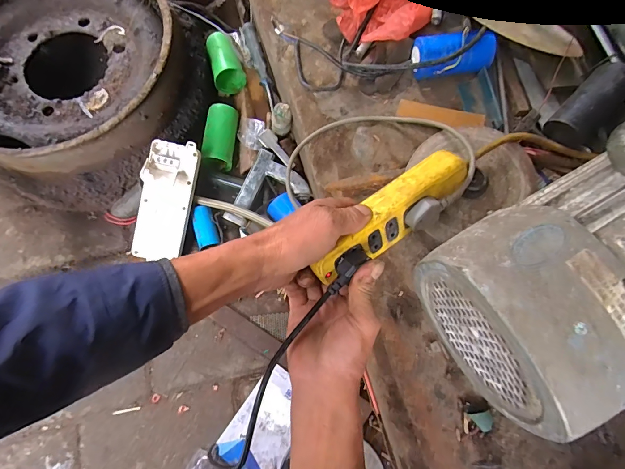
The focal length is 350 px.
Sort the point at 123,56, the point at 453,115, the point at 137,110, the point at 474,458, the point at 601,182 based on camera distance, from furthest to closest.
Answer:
the point at 123,56 → the point at 137,110 → the point at 453,115 → the point at 474,458 → the point at 601,182

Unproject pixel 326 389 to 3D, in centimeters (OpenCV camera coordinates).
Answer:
(1.2, 13.1, 29.8)

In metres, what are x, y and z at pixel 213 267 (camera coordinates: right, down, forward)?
(-0.075, 0.025, 0.267)

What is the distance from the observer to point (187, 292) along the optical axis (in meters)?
0.261

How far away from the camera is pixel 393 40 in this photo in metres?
0.481

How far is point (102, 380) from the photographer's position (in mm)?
243

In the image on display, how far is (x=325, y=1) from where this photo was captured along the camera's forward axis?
1.777 feet

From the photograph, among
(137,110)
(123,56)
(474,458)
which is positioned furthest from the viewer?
(123,56)

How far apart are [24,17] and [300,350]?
2.486 ft

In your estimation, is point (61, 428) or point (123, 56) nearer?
point (61, 428)

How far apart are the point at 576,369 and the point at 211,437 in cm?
49.2

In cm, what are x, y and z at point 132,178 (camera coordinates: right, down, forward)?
(-30.3, -9.4, 59.1)

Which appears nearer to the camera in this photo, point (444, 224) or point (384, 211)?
point (384, 211)

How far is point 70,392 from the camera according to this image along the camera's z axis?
0.748ft

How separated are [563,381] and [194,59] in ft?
2.209

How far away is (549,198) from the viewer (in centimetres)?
29.7

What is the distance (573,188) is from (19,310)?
0.412 metres

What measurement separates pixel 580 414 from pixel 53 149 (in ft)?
2.139

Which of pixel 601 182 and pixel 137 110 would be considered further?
pixel 137 110

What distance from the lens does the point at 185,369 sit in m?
0.559

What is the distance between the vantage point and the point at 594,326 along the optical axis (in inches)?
9.08

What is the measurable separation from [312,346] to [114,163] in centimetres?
44.8

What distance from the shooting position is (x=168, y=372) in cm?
55.9
